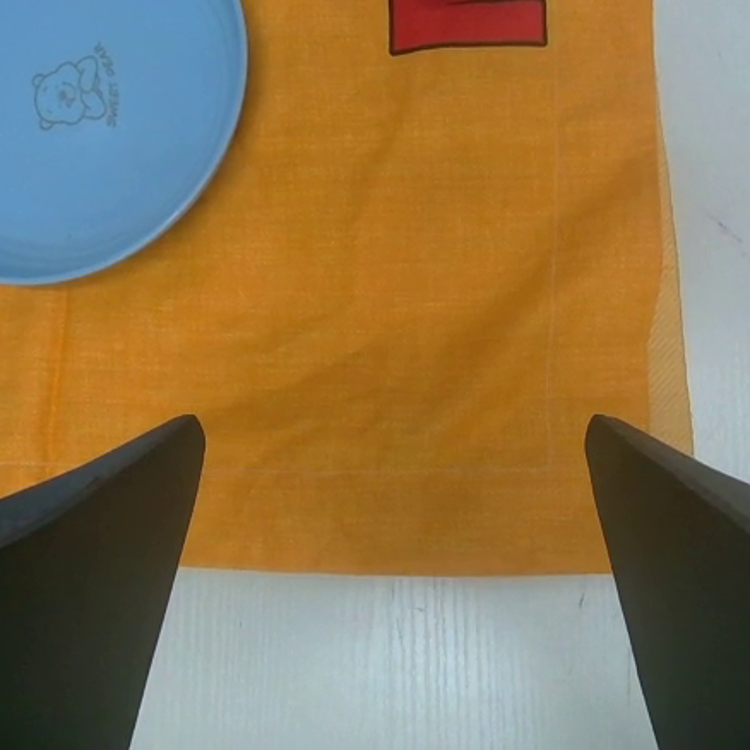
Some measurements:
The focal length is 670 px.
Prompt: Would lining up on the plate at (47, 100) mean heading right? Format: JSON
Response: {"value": false}

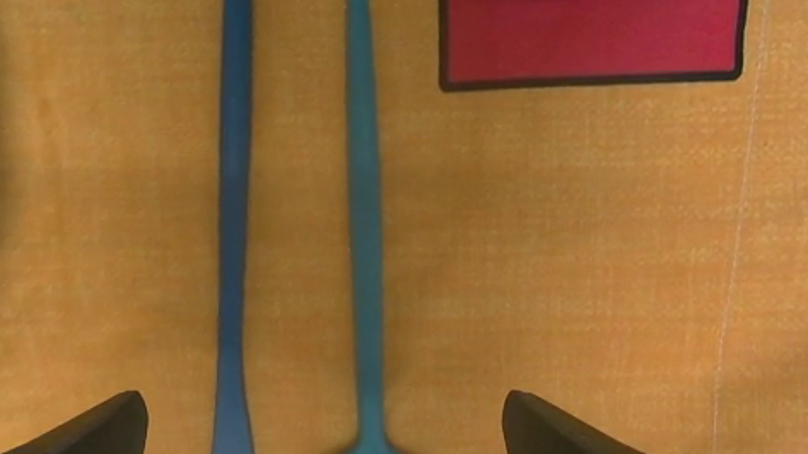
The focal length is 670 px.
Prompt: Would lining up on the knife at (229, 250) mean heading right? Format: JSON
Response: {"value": false}

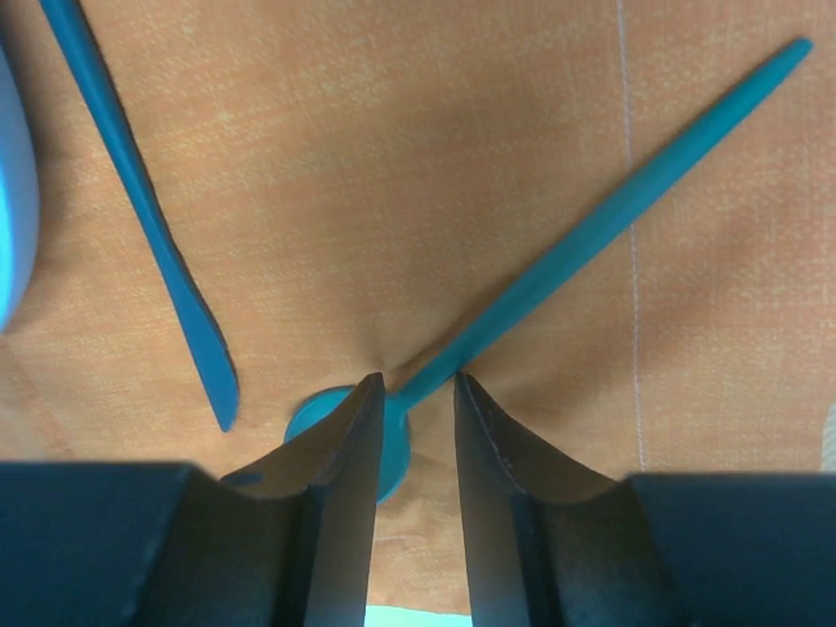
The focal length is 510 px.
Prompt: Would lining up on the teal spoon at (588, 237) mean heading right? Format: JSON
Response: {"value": true}

